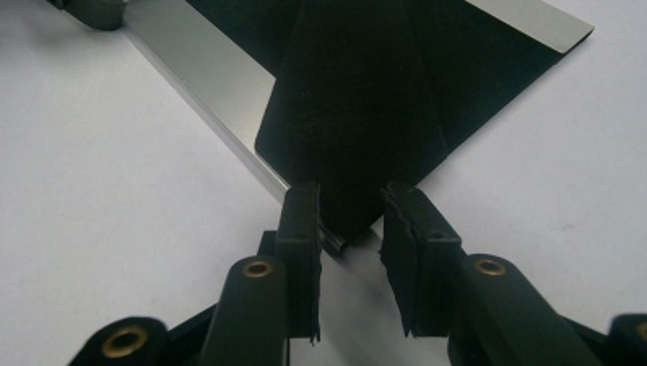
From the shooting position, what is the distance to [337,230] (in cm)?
9.5

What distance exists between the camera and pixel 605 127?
0.14 meters

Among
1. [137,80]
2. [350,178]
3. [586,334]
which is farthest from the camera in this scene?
[137,80]

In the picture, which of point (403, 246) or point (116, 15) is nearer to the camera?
point (403, 246)

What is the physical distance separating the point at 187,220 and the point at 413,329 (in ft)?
0.26

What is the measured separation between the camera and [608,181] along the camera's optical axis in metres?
0.13

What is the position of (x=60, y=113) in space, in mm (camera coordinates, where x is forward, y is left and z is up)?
(139, 104, 28)

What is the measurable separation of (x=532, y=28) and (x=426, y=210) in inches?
5.52

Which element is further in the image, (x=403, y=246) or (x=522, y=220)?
(x=522, y=220)

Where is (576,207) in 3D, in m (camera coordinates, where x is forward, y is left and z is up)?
(0.120, -0.086, -0.008)

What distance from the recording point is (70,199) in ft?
0.39

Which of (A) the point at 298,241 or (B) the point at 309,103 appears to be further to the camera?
(B) the point at 309,103

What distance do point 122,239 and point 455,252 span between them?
10.0 centimetres

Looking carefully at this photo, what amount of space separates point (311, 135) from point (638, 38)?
6.65 inches

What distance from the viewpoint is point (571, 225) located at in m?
0.12

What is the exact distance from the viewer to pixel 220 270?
10.7cm

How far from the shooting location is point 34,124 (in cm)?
13.6

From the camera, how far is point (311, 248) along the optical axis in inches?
2.72

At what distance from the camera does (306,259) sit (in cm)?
6.9

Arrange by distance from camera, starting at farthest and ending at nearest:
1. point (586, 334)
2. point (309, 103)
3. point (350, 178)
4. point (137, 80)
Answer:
1. point (137, 80)
2. point (309, 103)
3. point (350, 178)
4. point (586, 334)

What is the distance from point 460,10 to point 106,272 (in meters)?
0.18

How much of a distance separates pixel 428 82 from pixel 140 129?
0.368ft

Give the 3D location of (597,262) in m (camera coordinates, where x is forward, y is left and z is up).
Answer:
(0.110, -0.086, -0.025)
